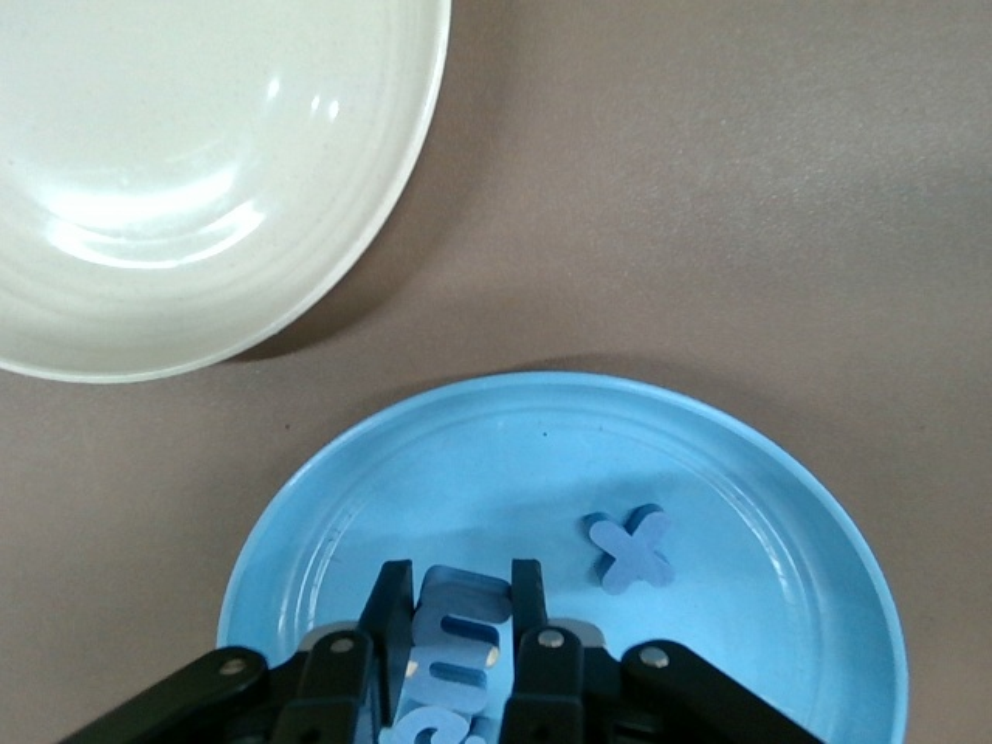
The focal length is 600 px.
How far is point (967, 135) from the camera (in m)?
0.164
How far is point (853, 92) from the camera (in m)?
0.164
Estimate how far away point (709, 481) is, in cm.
17.6
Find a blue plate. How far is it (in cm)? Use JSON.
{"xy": [481, 473], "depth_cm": 18.4}
